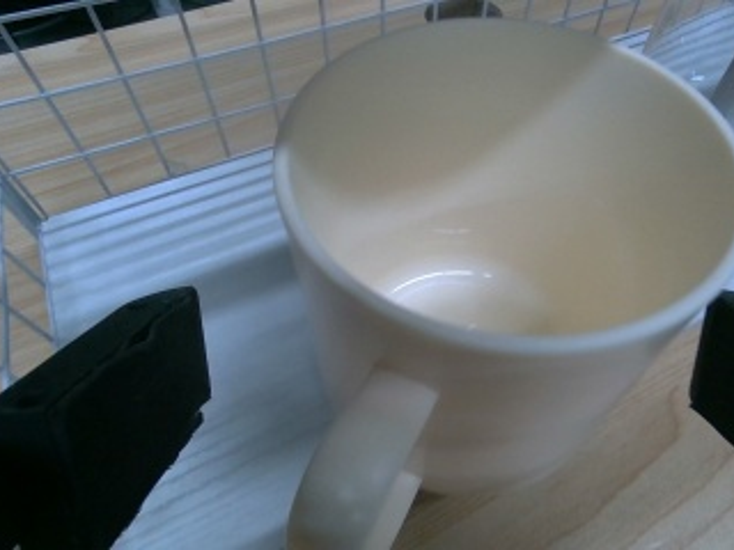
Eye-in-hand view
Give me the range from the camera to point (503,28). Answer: Around 0.115 meters.
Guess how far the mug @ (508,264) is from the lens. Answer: Estimated at 0.163 meters.
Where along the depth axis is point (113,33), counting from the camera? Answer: Roughly 0.303 meters.
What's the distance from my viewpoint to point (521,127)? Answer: Approximately 0.132 meters.
